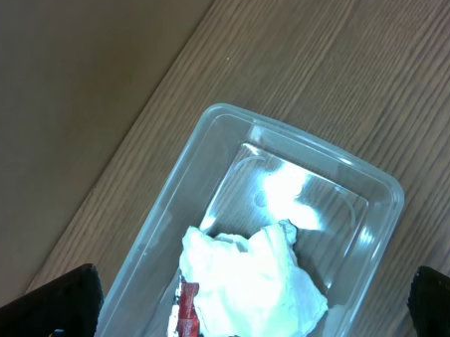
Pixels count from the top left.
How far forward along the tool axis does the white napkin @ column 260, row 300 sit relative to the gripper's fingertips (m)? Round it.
about 0.16 meters
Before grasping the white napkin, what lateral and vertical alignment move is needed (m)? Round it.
0.01 meters to the right; 0.18 meters down
